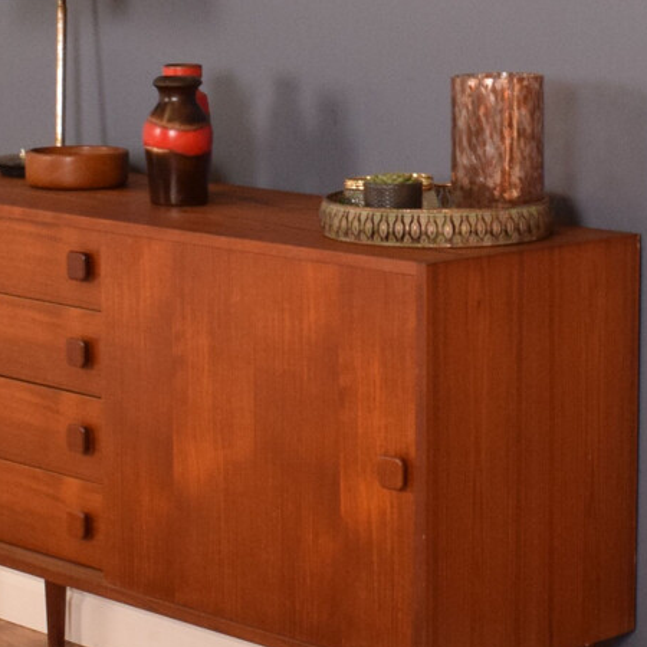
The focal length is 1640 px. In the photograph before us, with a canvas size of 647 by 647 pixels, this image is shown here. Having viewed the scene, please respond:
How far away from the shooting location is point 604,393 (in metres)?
2.22

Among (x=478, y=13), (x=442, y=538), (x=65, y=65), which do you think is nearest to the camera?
(x=442, y=538)

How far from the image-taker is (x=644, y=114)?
224 centimetres

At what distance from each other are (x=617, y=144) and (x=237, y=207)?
22.9 inches

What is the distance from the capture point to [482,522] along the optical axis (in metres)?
2.07

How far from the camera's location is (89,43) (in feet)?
9.96

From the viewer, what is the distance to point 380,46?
100 inches

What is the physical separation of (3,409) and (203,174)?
500mm

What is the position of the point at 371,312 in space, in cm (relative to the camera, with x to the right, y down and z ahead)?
(6, -1, 203)

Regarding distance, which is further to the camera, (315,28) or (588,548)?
(315,28)

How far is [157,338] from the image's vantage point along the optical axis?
2.32 metres

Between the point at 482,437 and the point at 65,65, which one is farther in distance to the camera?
the point at 65,65

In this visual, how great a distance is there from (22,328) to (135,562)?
0.42 m

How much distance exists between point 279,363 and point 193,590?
0.40 metres

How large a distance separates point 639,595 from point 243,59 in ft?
3.61

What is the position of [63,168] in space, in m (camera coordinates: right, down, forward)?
(-0.42, -0.25, 2.67)

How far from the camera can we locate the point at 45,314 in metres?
2.50

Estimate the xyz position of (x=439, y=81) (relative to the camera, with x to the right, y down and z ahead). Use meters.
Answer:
(0.17, -0.36, 2.47)

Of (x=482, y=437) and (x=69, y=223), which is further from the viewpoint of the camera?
(x=69, y=223)

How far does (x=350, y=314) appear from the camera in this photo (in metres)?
2.05

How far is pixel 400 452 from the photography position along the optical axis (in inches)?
79.7

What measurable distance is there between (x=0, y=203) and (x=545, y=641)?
42.1 inches

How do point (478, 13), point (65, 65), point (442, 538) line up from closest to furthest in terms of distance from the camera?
point (442, 538) < point (478, 13) < point (65, 65)
